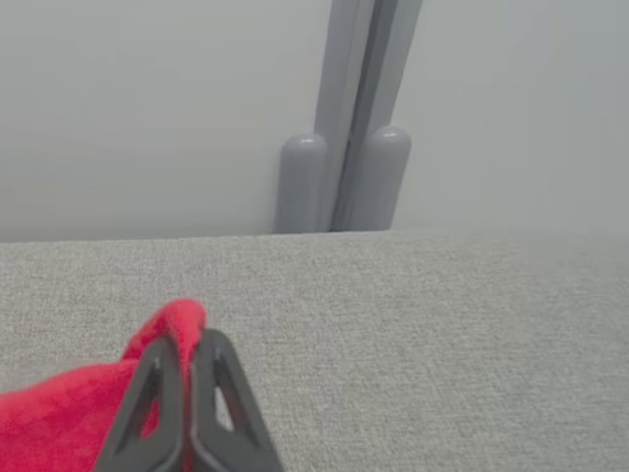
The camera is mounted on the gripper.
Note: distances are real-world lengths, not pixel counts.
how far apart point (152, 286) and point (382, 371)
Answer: approximately 8.8 cm
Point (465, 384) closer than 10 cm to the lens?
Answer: no
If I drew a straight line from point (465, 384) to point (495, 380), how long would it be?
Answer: approximately 1.0 cm
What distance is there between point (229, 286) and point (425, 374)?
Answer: approximately 7.5 cm
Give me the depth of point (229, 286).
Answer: approximately 23.3 cm
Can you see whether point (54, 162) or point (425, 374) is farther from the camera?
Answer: point (54, 162)
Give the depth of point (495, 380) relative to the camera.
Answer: approximately 21.0 cm
